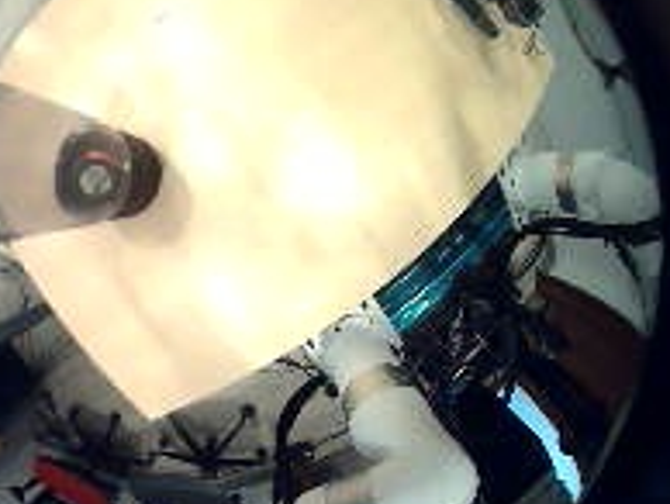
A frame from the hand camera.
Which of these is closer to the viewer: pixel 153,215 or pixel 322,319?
Depth-wise, of pixel 153,215 and pixel 322,319, the nearer is pixel 153,215.
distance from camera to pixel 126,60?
From where the picture was taken, pixel 126,60 is about 22.3 centimetres away.
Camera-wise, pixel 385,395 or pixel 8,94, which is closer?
The nearer to the camera, of pixel 385,395 and pixel 8,94, is pixel 8,94.
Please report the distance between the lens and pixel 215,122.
The range from the camera to pixel 215,122 is 28.6 centimetres.
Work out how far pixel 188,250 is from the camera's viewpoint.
In camera coordinates, pixel 188,250 has a depth of 30.8 centimetres.
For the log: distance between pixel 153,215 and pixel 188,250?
As the crow flies, pixel 153,215 to pixel 188,250 is 7.0 centimetres.
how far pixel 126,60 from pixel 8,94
A string stretched from pixel 126,60 to pixel 8,94 would measure 27.8 centimetres.
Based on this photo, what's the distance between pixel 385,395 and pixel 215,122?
The straight-line distance between pixel 385,395 and pixel 215,122 is 38.6 centimetres.
